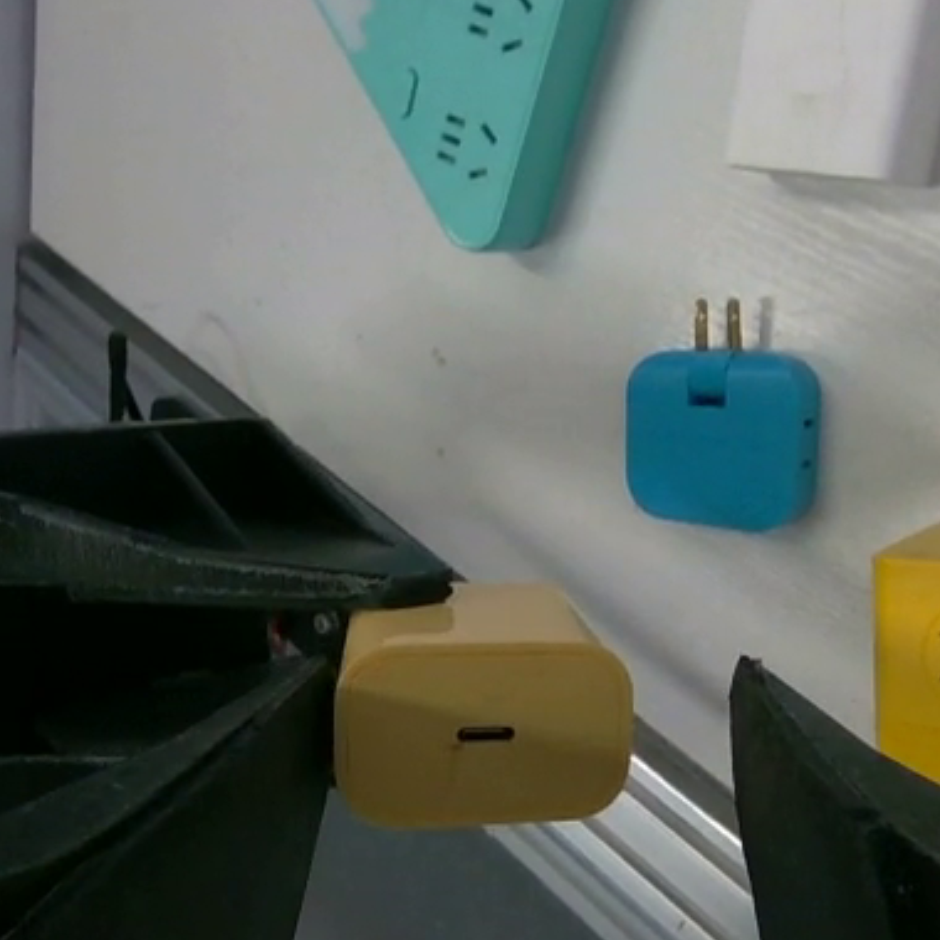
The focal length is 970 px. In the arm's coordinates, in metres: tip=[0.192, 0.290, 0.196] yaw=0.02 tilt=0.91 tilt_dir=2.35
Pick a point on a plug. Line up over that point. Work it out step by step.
Plug: pixel (723, 421)
Spot straight below the gripper: (529, 679)
Gap right in the image ≈ -0.075 m (measured parallel to the ground, though from here the point appears right of the landing spot)
Gap up in the image ≈ 0.018 m
Image right, in the arm's axes = (cos(yaw), sin(yaw)) = (cos(0.02), sin(0.02)) = (1.000, 0.020)
Image up, in the arm's axes = (-sin(yaw), cos(yaw)) = (-0.020, 1.000)
Move = gap right × image right + gap up × image up = -0.075 × (1.000, 0.020) + 0.018 × (-0.020, 1.000) = (-0.075, 0.016) m
Goal = tip + move = (0.192, 0.290) + (-0.075, 0.016) = (0.117, 0.306) m
Distance to move = √((-0.075)² + 0.016²) = 0.077 m
Lined up before moving (within 0.02 m)? 0.077 ≥ 0.02, so no
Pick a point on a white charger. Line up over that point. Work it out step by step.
White charger: pixel (849, 50)
Spot straight below the gripper: (529, 679)
Gap right in the image ≈ -0.031 m (measured parallel to the ground, though from here the point appears right of the landing spot)
Gap up in the image ≈ 0.119 m
Image right, in the arm's axes = (cos(yaw), sin(yaw)) = (cos(0.02), sin(0.02)) = (1.000, 0.020)
Image up, in the arm's axes = (-sin(yaw), cos(yaw)) = (-0.020, 1.000)
Move = gap right × image right + gap up × image up = -0.031 × (1.000, 0.020) + 0.119 × (-0.020, 1.000) = (-0.033, 0.118) m
Goal = tip + move = (0.192, 0.290) + (-0.033, 0.118) = (0.159, 0.408) m
Distance to move = √((-0.033)² + 0.118²) = 0.123 m
Lined up before moving (within 0.02 m)? 0.123 ≥ 0.02, so no
